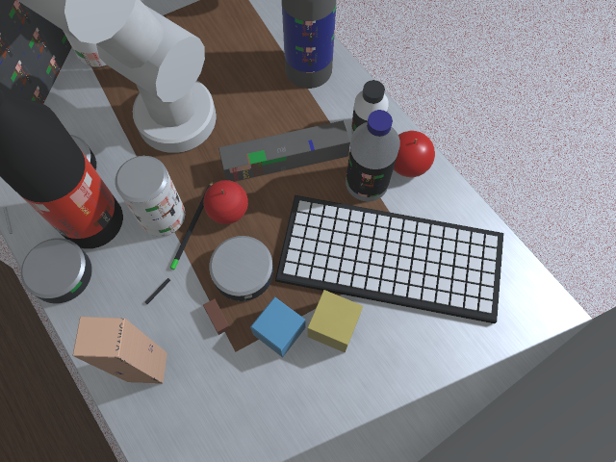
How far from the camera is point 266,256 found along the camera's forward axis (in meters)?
0.778

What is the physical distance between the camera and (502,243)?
2.657ft

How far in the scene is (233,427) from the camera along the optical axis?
2.392 feet

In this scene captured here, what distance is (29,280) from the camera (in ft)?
2.510

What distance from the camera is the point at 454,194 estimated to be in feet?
2.796

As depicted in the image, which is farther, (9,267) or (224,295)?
(9,267)

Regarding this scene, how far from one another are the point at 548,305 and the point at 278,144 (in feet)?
1.428

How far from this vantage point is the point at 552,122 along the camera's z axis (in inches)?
77.58

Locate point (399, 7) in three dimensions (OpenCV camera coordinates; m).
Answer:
(0.343, -0.834, 2.160)

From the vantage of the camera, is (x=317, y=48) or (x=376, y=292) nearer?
(x=376, y=292)

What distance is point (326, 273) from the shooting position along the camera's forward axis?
78.8 centimetres

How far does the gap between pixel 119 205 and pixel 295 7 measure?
37.1cm

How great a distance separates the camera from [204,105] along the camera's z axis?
869 mm

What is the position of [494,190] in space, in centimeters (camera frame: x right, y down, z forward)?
(60.2, -13.2, 187.4)

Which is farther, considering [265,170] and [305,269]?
[265,170]

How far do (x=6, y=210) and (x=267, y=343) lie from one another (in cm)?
43.1

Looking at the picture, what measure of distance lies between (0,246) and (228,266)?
133.0cm

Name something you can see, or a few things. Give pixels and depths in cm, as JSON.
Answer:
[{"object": "block", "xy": [217, 317], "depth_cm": 76.4}, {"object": "box", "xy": [119, 349], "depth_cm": 57.5}]
